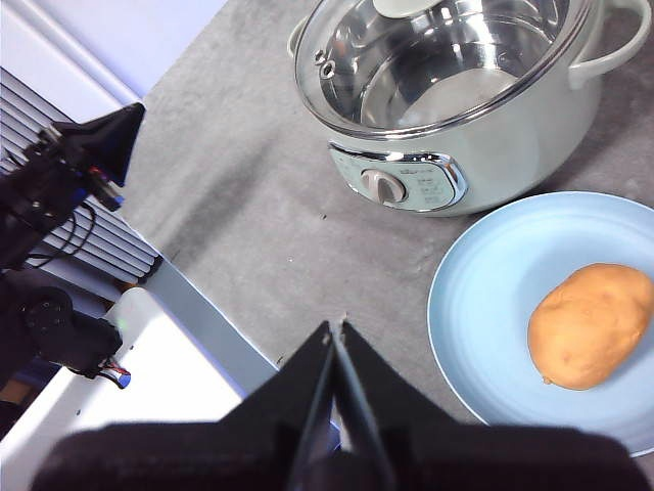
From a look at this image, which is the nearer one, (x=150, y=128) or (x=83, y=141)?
(x=83, y=141)

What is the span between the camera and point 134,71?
127.2cm

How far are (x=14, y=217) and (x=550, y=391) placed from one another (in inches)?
17.90

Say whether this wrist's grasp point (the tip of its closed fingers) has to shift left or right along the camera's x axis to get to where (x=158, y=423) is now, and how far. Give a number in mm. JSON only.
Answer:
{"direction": "left", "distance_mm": 22}

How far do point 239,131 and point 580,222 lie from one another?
43.9 centimetres

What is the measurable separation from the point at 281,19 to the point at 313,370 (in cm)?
71.4

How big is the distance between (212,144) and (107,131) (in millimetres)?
220

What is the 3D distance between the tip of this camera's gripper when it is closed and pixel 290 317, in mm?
335

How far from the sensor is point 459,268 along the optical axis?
0.395 m

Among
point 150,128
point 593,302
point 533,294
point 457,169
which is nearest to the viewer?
point 593,302

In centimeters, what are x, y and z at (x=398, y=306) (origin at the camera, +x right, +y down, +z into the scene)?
(5.7, 5.7, 41.7)

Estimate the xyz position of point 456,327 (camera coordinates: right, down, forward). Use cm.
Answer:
(9.9, 6.9, 37.9)

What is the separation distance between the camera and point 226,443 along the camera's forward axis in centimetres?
5.5

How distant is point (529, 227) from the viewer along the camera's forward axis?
0.386 metres

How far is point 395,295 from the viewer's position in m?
0.422

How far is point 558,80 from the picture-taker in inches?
12.32

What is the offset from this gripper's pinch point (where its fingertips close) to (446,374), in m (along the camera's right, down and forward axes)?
(0.085, 0.074, 0.219)

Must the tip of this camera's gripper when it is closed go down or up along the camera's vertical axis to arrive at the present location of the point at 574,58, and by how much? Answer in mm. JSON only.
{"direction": "up", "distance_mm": 150}

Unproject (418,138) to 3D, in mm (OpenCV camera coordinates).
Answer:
(59, -74, 325)

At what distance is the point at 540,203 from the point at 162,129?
0.565 m

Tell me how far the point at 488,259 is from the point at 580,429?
142 mm

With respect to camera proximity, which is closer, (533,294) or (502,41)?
(533,294)

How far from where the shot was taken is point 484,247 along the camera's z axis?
1.298 feet

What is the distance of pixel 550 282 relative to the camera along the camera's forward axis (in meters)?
0.365

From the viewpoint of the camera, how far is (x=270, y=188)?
0.555 metres

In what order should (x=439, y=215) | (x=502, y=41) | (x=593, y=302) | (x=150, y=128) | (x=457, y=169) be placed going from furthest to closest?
(x=150, y=128) → (x=502, y=41) → (x=439, y=215) → (x=457, y=169) → (x=593, y=302)

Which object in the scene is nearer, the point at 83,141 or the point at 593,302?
the point at 593,302
